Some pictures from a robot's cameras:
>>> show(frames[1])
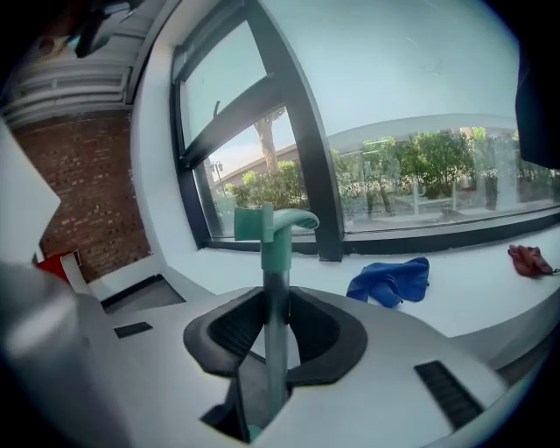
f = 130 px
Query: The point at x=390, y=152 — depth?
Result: around 12.6 inches
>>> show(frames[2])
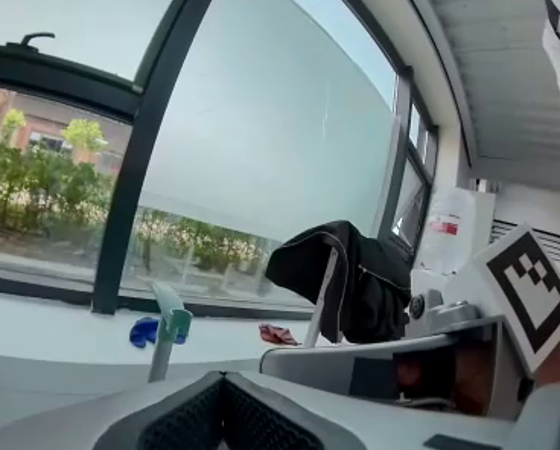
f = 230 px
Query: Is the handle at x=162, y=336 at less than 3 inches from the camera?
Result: no
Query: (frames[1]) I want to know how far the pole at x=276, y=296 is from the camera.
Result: around 3.6 inches
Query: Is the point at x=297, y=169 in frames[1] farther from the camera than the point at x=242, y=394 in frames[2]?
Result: yes
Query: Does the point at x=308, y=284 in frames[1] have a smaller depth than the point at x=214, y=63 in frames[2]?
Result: yes
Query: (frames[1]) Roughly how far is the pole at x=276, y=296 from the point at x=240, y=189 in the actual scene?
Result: around 26.8 inches
